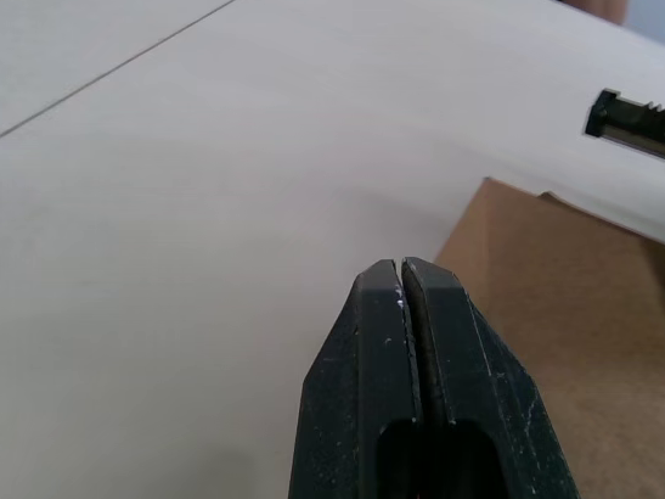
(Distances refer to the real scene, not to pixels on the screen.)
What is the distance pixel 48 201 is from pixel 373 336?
15.7cm

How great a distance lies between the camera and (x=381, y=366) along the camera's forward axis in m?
0.062

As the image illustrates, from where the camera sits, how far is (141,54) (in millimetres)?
252

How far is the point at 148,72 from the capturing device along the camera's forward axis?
9.53 inches

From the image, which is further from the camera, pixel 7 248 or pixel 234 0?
pixel 234 0

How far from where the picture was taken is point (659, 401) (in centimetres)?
8.9

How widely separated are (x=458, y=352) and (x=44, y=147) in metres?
0.193

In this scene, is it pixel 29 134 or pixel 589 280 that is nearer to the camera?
pixel 589 280

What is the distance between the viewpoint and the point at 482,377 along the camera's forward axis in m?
0.061

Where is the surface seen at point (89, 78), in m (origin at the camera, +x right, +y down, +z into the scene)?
(-0.117, -0.082, 0.227)

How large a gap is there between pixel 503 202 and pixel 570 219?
1.9 cm

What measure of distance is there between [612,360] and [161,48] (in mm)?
262

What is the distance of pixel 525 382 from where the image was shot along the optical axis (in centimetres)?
6.3

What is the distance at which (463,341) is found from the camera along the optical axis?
0.065m

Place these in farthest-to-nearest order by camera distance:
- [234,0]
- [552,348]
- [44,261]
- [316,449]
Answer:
[234,0]
[44,261]
[552,348]
[316,449]

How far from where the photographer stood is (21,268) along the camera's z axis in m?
0.155

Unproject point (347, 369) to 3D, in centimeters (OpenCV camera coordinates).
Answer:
(0.2, 1.6, 6.5)

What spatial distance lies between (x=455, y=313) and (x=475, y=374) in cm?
1.1

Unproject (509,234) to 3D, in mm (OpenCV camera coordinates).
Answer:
(47, -4, 122)

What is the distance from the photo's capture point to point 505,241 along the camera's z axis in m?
0.119

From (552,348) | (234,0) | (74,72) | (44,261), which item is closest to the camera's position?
(552,348)

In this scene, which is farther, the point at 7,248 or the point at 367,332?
the point at 7,248

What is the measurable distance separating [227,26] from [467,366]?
0.965 ft
